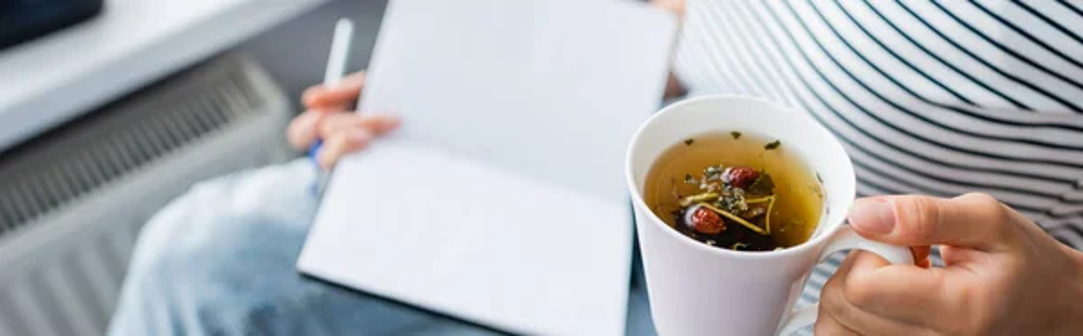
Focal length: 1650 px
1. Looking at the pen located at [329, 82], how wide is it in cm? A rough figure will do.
1 centimeter
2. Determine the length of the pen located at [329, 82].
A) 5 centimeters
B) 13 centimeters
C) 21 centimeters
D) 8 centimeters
B)
